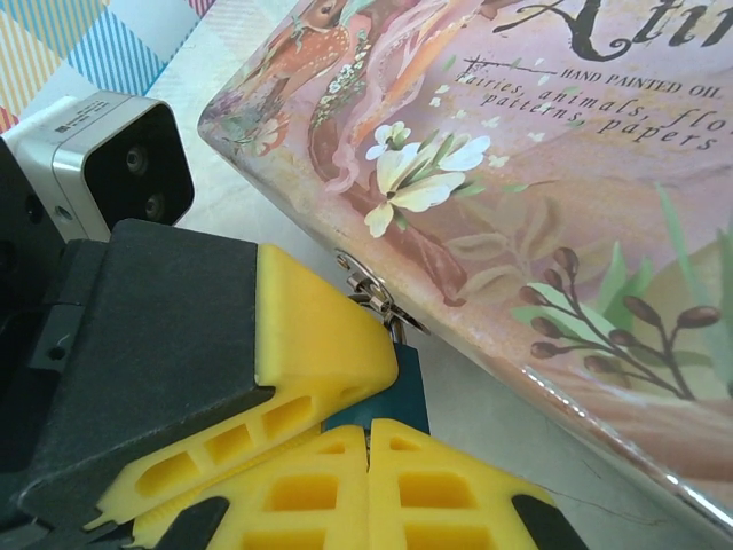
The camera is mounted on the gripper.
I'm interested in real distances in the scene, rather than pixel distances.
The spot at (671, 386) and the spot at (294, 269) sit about 2.7 in from each other.
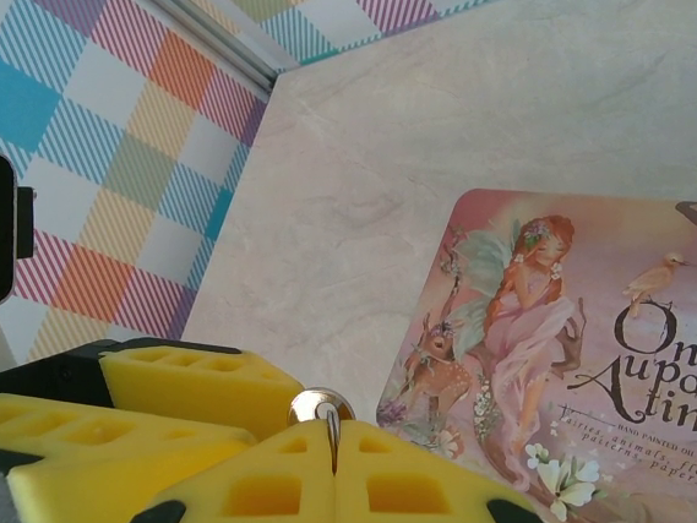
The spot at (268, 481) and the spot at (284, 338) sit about 18.6 in from each other.
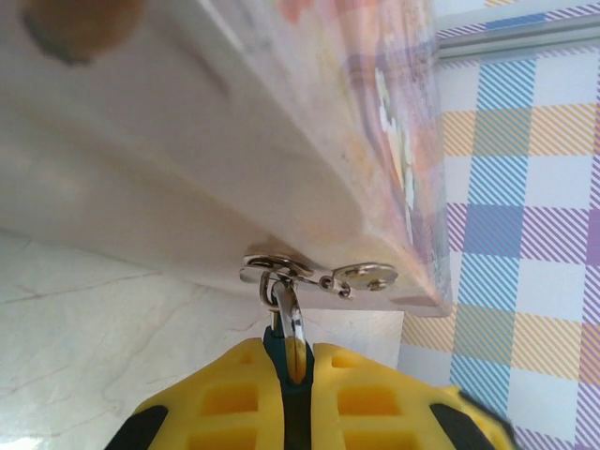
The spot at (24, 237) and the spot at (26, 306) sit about 0.9 in from each other.
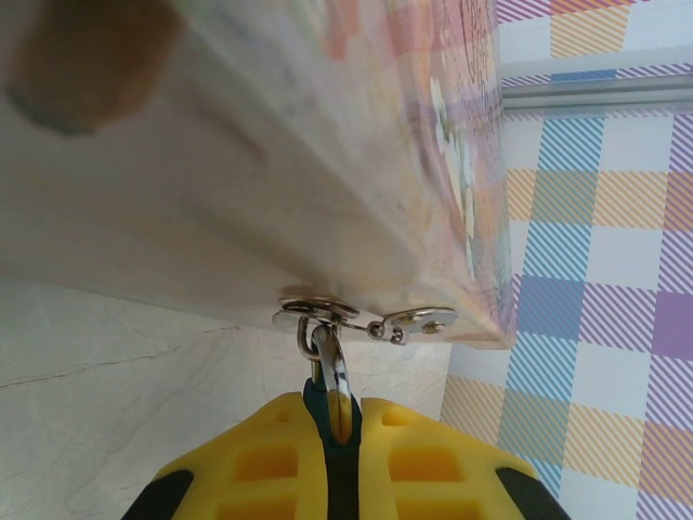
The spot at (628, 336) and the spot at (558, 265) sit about 5.3 in from each other.
